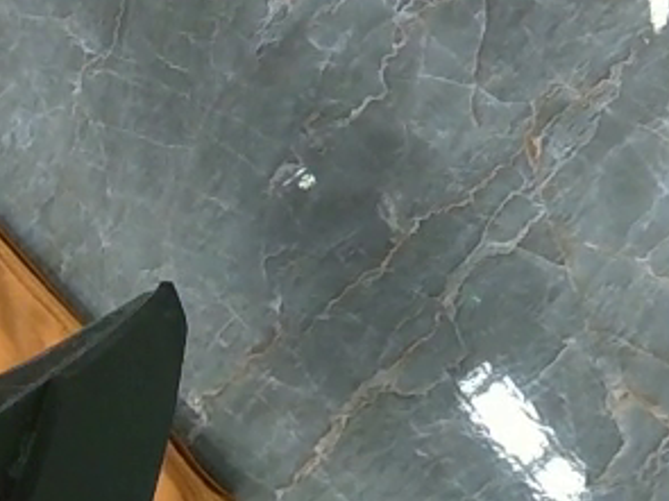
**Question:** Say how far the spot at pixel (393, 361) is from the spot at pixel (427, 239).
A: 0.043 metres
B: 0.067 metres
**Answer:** A: 0.043 metres

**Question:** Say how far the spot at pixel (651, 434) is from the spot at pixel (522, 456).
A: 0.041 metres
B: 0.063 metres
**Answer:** A: 0.041 metres

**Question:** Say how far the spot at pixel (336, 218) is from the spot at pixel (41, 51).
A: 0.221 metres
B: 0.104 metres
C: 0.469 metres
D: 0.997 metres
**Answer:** B: 0.104 metres

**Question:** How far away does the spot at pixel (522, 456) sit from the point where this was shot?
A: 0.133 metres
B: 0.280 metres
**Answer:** B: 0.280 metres

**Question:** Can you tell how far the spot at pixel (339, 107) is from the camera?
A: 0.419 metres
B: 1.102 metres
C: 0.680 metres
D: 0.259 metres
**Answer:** D: 0.259 metres

